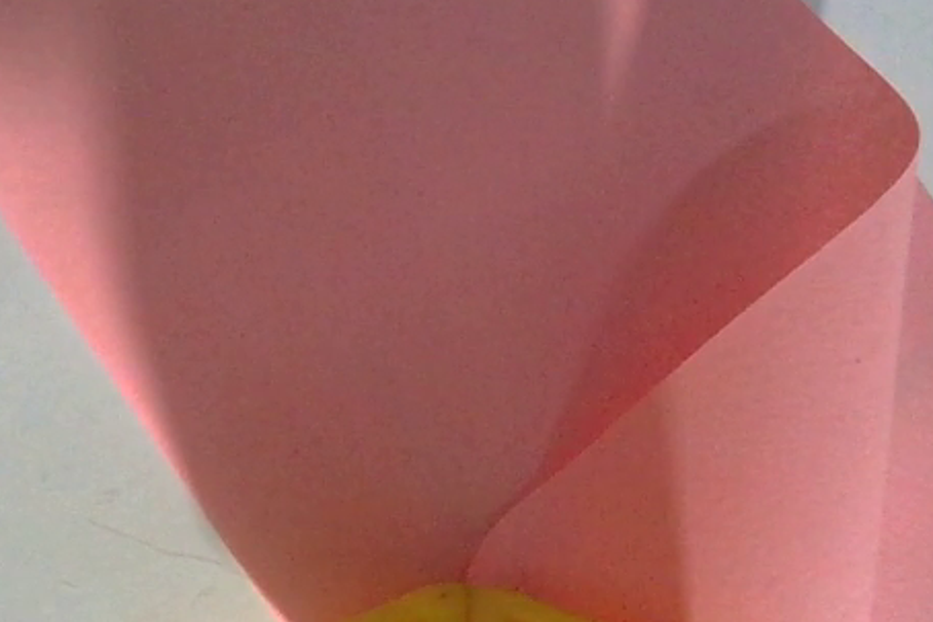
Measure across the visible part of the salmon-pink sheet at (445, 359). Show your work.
Actual size ≈ 10.1 cm
Edges: (212, 520), (871, 68)
Apparent size = √((871 - 212)² + (520 - 68)²) = 799 px
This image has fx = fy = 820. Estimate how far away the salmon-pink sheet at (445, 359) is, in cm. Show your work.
Distance from the camera = focal length × actual size / apparent size = 820 × 10.1 / 799 = 10.4 cm
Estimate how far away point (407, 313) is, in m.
0.098
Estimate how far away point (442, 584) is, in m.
0.089
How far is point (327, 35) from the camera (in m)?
0.098
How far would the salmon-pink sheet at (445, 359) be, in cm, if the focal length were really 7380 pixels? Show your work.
Distance from the camera = focal length × actual size / apparent size = 7380 × 10.1 / 799 = 93.3 cm
